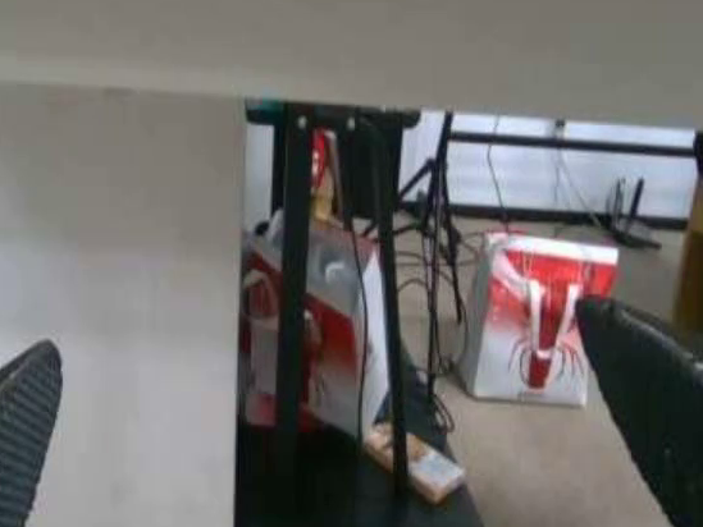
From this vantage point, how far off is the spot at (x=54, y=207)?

around 765 millimetres

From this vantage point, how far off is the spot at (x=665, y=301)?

around 2382 millimetres

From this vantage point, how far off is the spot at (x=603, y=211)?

around 3140 millimetres

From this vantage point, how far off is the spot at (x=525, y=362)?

around 1591 millimetres

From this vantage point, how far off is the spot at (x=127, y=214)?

around 784 millimetres

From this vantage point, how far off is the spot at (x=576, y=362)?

around 1595 millimetres

